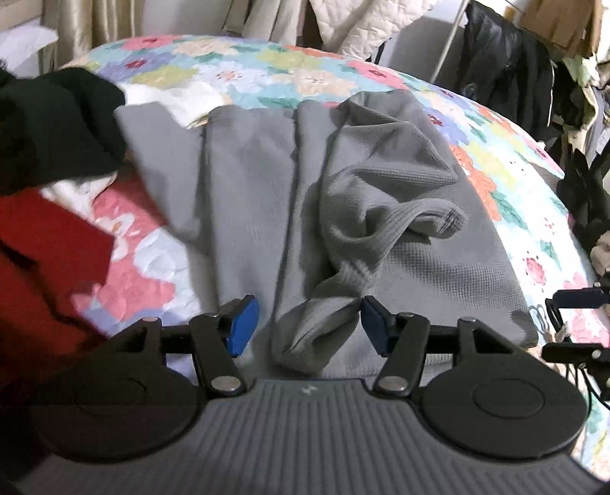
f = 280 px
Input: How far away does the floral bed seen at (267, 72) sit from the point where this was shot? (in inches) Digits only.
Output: 16.5
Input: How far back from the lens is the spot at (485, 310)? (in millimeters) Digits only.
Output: 178
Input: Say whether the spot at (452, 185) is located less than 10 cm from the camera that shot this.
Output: No.
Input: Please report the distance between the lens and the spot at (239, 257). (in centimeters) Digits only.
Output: 17.4
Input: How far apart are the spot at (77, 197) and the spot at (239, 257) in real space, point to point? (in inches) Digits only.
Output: 4.8
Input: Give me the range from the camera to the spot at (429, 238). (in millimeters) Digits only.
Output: 194
